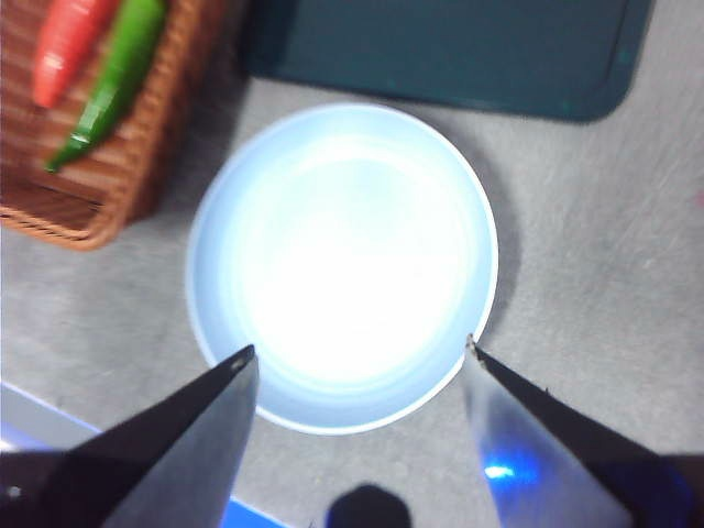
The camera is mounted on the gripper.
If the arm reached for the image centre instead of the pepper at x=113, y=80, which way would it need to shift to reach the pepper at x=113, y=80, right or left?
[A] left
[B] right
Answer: [A] left
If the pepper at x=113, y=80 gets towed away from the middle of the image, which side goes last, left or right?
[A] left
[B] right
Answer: [B] right
